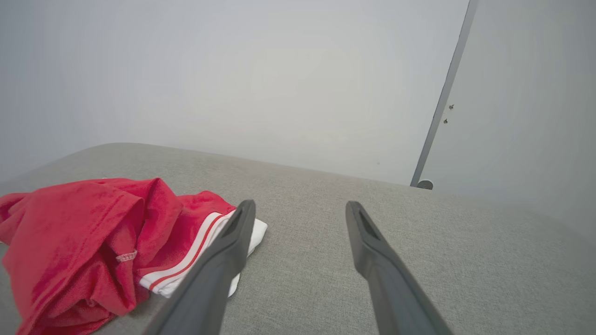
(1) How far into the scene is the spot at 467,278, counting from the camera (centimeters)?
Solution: 25.7 centimeters
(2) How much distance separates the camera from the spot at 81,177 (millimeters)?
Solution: 413 millimeters
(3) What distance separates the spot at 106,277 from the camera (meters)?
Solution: 0.185 meters
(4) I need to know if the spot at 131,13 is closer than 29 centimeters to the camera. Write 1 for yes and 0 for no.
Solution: 0
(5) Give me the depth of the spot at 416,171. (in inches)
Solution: 25.5 inches
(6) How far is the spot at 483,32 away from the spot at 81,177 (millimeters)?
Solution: 886 millimeters
